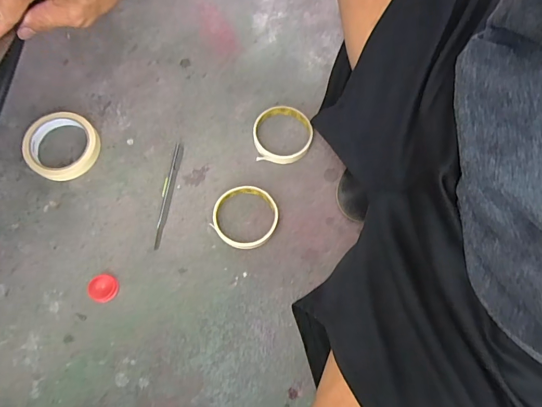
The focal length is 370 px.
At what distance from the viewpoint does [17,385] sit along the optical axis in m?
0.443

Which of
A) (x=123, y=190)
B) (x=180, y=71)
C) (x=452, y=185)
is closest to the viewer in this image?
(x=452, y=185)

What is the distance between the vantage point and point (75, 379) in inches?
17.56

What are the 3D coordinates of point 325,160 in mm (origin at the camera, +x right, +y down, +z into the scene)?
(79, -63, 536)

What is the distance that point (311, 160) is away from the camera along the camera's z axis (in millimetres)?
535

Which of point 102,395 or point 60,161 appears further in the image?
point 60,161

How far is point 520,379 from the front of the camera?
27.7 centimetres

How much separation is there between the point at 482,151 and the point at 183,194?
375mm

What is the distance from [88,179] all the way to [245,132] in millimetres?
233

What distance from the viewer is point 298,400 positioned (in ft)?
1.441

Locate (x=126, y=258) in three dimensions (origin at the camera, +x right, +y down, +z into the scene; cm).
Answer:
(-19.0, 7.2, 48.8)

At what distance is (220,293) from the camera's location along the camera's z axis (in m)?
0.480

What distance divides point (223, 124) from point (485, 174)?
0.383 m

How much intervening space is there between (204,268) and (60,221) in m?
0.208

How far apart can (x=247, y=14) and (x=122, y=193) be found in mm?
353

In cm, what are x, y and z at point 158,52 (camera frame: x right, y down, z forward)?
(-17.6, -23.6, 58.5)

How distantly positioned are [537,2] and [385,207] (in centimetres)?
19.9

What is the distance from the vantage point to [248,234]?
0.500m

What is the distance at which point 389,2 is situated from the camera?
373mm

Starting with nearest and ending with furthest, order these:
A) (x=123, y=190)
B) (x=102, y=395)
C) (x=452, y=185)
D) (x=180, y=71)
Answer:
(x=452, y=185)
(x=102, y=395)
(x=123, y=190)
(x=180, y=71)

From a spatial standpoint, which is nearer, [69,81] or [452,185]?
[452,185]

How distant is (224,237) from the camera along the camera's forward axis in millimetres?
494

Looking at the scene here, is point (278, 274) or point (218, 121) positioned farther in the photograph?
point (218, 121)
